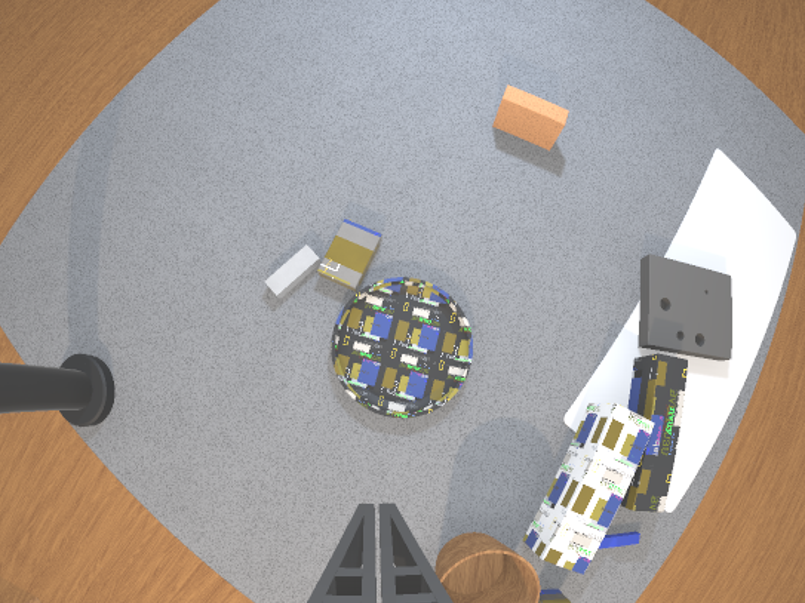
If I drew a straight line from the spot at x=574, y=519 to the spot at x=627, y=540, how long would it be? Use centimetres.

13

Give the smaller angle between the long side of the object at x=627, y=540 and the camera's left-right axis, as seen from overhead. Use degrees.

3

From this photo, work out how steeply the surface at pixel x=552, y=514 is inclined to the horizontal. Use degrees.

90

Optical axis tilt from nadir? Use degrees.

12

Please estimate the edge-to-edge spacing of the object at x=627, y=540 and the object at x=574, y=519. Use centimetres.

2

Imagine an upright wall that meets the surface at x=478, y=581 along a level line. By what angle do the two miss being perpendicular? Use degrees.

1

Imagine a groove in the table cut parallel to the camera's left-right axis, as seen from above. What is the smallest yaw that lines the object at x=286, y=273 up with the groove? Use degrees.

43

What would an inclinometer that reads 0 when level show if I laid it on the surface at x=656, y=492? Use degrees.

0

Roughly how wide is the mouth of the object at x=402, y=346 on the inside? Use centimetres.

14

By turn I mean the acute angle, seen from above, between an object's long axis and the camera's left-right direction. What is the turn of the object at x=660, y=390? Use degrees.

78

